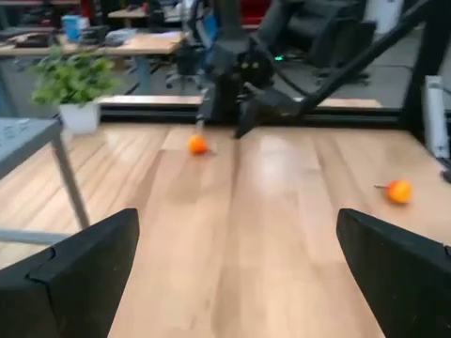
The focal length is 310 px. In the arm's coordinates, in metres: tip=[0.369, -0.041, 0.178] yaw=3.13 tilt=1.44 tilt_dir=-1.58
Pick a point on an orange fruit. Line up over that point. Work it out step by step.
Orange fruit: at (399, 191)
Spot straight below the gripper: below the image
Offset right in the image ≈ 0.236 m
Offset up in the image ≈ 0.256 m
Image right, in the arm's axes = (cos(yaw), sin(yaw)) = (cos(3.13), sin(3.13)) = (-1.000, 0.012)
Image up, in the arm's axes = (-sin(yaw), cos(yaw)) = (-0.012, -1.000)
Move = offset right * image right + offset up * image up = 0.236 * (-1.000, 0.012) + 0.256 * (-0.012, -1.000) = (-0.239, -0.253) m
New position = tip + move = (0.369, -0.041) + (-0.239, -0.253) = (0.130, -0.294) m
Length of the move = sqrt((-0.239)^2 + (-0.253)^2) = 0.348 m
Lined up to begin with (within 0.02 m)? 0.348 >= 0.02, so no
